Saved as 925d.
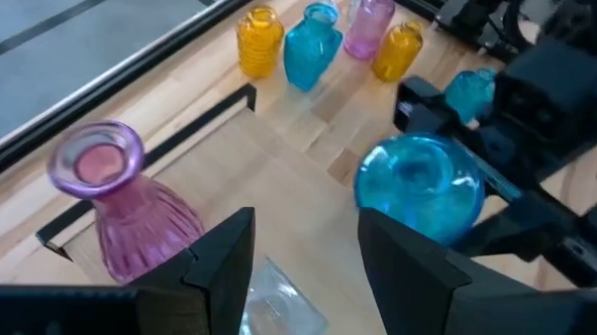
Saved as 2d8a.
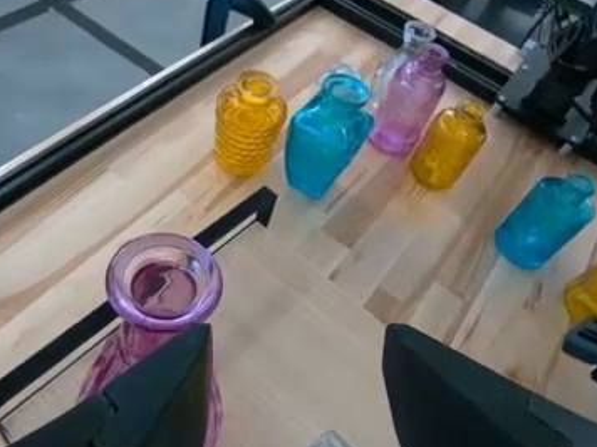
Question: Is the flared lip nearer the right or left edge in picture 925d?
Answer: Left.

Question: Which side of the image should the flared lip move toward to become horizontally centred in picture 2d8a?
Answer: Right.

